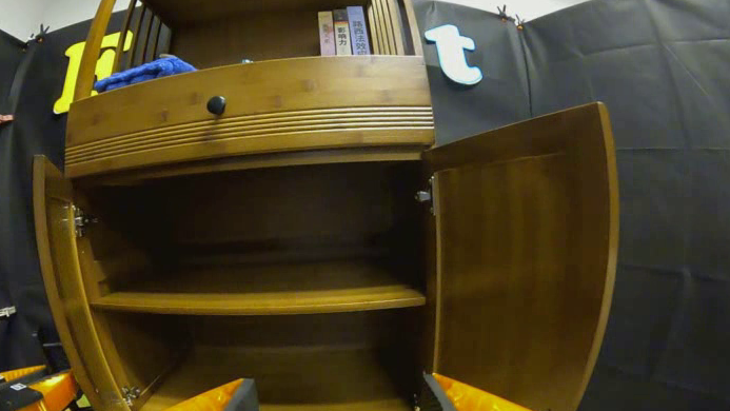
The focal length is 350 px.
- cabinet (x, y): (x=251, y=112)
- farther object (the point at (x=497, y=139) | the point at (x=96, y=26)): the point at (x=96, y=26)
